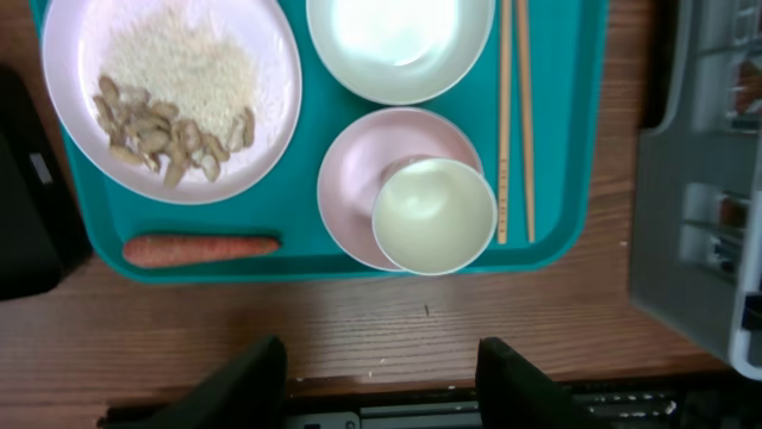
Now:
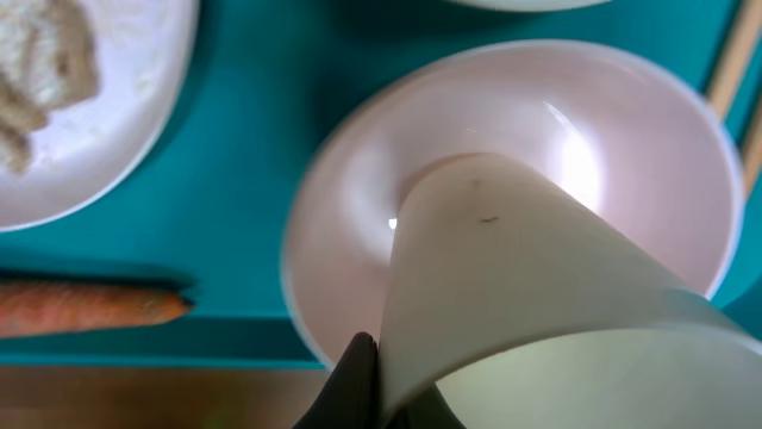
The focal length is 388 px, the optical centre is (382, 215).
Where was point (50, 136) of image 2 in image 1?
[227, 164]
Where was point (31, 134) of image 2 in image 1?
[221, 164]
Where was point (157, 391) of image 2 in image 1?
[254, 310]
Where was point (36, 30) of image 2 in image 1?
[236, 121]
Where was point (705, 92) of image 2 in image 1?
[498, 126]
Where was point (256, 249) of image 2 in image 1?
[312, 214]
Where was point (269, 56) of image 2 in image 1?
[320, 126]
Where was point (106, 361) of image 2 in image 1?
[236, 279]
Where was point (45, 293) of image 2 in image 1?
[215, 239]
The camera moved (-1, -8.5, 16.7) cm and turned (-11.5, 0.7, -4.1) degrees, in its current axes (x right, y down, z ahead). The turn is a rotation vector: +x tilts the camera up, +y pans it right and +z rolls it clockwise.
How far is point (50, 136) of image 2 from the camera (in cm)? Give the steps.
Same point in image 1: (227, 164)
Lens distortion: small
With the camera's turn undone = (227, 164) rotated by (11.5, -0.7, 4.1) degrees = (220, 69)
Shift in x = 220 - 50 = 170 px
Pixels from centre = 220 - 382 = -162 px
Depth = (focal length * move right - pixels from centre * move ahead) / shift = (388 * (-1) - (-162) * 16.7) / 170 = (-388 - (-2705.4)) / 170 = 2317.4 / 170 = 13.6 cm
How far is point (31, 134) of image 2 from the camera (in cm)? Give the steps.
Same point in image 1: (221, 164)
Lens distortion: small
With the camera's turn undone = (221, 164) rotated by (11.5, -0.7, 4.1) degrees = (214, 69)
Shift in x = 214 - 31 = 183 px
Pixels from centre = 214 - 382 = -168 px
Depth = (focal length * move right - pixels from centre * move ahead) / shift = (388 * (-1) - (-168) * 16.7) / 183 = (-388 - (-2805.6)) / 183 = 2417.6 / 183 = 13.2 cm
